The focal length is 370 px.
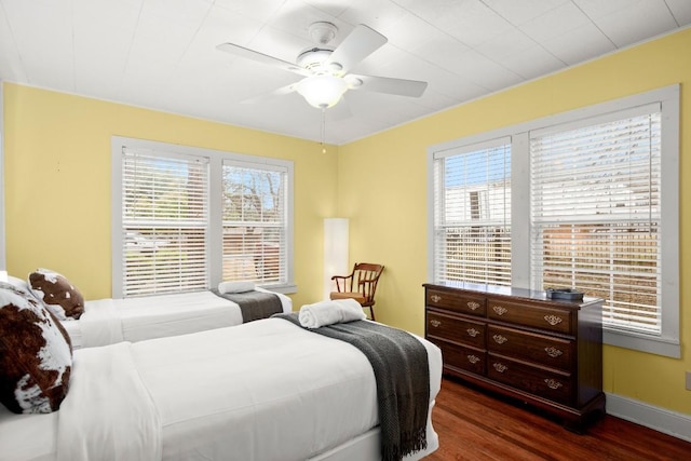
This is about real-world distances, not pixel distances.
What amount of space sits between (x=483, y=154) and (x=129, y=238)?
3.78 m

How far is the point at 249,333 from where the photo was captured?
2.30 m

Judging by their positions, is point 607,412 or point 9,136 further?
point 9,136

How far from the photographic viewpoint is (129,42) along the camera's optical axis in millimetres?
2574

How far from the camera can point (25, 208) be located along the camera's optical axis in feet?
11.0

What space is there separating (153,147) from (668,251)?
466 cm

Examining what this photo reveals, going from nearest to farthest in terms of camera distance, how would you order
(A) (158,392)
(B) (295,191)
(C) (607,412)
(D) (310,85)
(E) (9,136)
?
(A) (158,392), (D) (310,85), (C) (607,412), (E) (9,136), (B) (295,191)

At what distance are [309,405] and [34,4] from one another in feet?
8.99

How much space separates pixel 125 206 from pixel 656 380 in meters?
4.86

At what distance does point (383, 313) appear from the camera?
4781 millimetres

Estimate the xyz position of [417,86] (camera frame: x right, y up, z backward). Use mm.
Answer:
(463, 926, -2367)

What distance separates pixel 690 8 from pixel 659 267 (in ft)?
5.36

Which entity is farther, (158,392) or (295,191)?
(295,191)

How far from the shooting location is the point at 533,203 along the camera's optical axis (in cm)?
326

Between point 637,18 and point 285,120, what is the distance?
3257 mm

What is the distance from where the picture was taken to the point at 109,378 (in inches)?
61.0

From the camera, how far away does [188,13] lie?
223 cm

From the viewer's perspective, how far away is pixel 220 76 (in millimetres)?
3125

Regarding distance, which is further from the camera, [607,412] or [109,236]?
[109,236]

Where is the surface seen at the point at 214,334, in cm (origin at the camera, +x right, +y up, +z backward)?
(-81, -64, -228)

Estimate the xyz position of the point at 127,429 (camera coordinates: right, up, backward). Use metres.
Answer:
(-0.73, -0.66, -1.23)

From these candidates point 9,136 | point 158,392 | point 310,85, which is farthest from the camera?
point 9,136

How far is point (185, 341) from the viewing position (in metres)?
2.12
